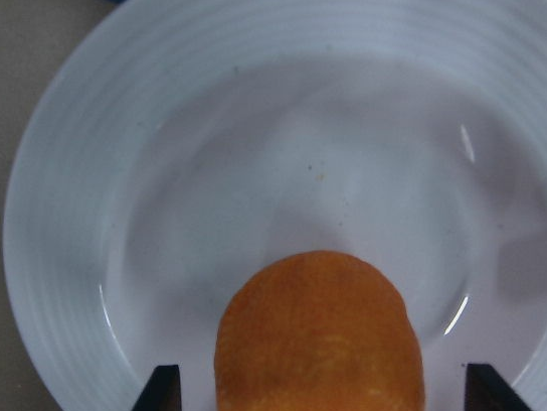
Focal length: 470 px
The spot at pixel x=151, y=290 has a depth from the camera of 17.5 centimetres.
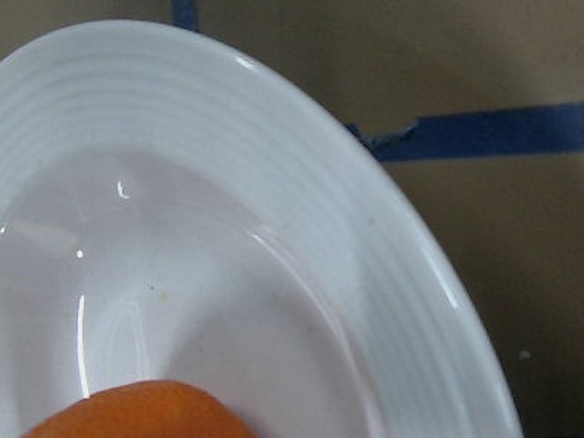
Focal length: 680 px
The spot at pixel x=364, y=272 has a depth from the camera of 13.7 centimetres.
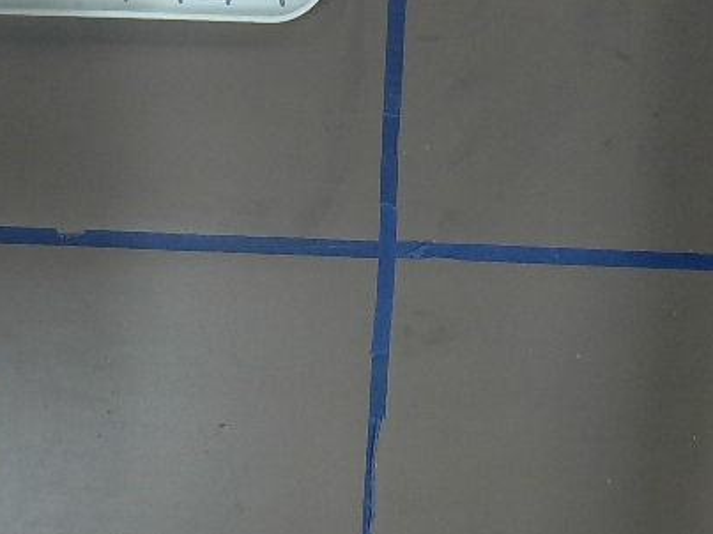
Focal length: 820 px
The spot at pixel x=137, y=359 has a depth from the camera of 48.1 centimetres.
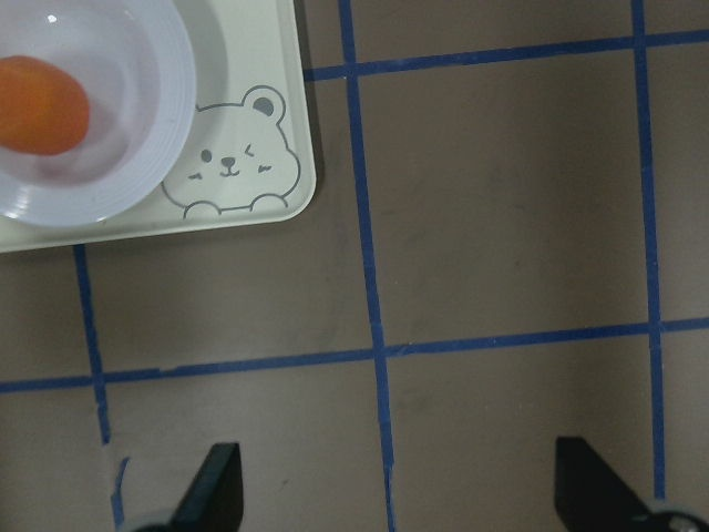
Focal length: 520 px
The spot at pixel x=599, y=246 has a depth from the camera of 43.3 centimetres.
